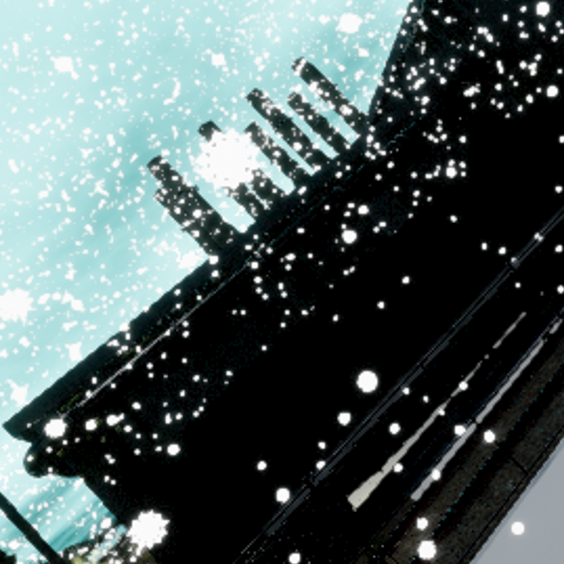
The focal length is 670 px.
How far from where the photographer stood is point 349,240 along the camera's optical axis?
7.23 m

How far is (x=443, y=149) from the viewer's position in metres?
26.8

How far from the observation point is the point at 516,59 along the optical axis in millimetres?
36660

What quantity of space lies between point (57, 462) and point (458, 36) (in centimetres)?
3060

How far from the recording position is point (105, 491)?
3024 centimetres

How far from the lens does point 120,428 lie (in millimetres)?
31381

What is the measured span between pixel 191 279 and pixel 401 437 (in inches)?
768

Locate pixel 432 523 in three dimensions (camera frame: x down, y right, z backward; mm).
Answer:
(3792, 2467, -10778)

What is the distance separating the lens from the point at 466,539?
901cm

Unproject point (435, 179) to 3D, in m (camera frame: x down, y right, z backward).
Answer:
(-4.22, 6.30, -26.43)

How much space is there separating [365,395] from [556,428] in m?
5.54

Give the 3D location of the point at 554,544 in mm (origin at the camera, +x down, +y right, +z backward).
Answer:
(2794, 2934, -7001)

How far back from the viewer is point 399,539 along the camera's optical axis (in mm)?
11540

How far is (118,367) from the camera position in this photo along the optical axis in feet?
105

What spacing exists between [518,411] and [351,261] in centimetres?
2115

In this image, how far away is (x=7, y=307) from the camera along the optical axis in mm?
4080
